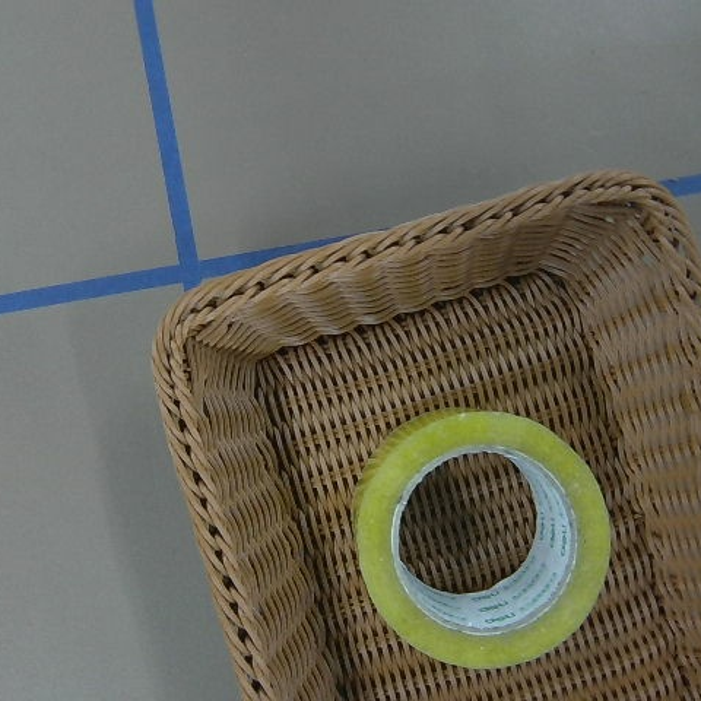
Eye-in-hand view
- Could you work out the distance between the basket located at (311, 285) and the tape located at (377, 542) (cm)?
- about 11.7 centimeters
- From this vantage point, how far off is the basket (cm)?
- about 30.1 centimeters
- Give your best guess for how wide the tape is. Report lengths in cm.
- about 11.3 centimeters
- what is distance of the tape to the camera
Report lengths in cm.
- about 29.7 centimeters
